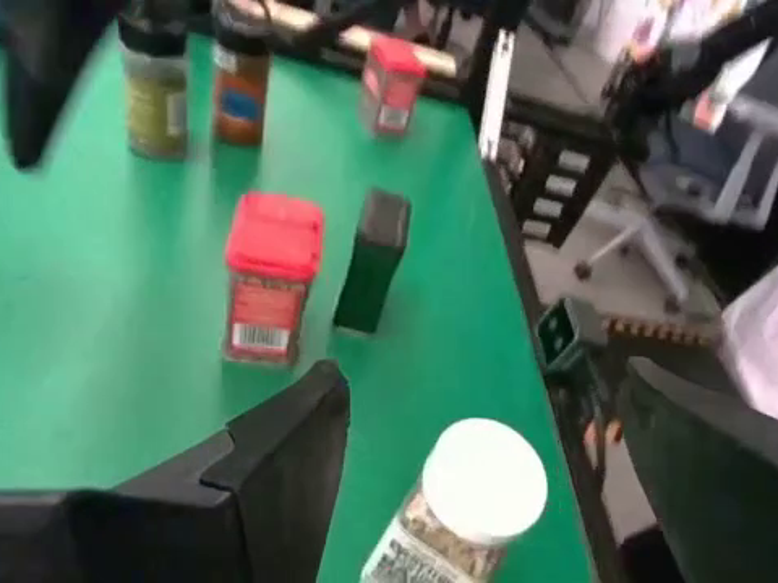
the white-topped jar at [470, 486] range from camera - 0.185 meters
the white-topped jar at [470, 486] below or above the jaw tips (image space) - below
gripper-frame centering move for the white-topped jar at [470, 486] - 0.003 meters right, 0.071 meters down
